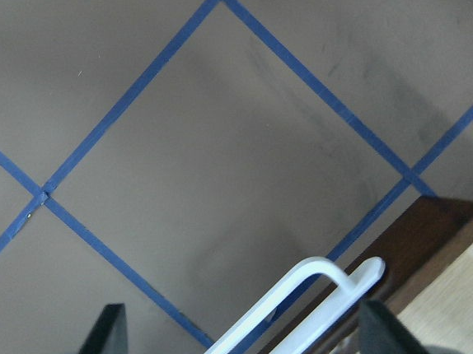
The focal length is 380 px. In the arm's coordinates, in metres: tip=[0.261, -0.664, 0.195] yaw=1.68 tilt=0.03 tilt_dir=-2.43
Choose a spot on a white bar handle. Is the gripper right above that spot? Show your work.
White bar handle: pixel (354, 285)
Spot straight below the gripper: (228, 218)
Offset right in the picture ≈ 0.071 m
Offset up in the picture ≈ -0.016 m
Picture right, in the arm's axes = (cos(yaw), sin(yaw)) = (cos(1.68), sin(1.68)) = (-0.109, 0.994)
Picture up, in the arm's axes = (-sin(yaw), cos(yaw)) = (-0.994, -0.109)
Move = offset right * picture right + offset up * picture up = 0.071 * (-0.109, 0.994) + (-0.016) * (-0.994, -0.109) = (0.008, 0.072) m
Target = tip + move = (0.261, -0.664) + (0.008, 0.072) = (0.269, -0.592) m
Distance to move = sqrt(0.008^2 + 0.072^2) = 0.072 m
Lined up (within 0.02 m)? 0.072 >= 0.02, so no
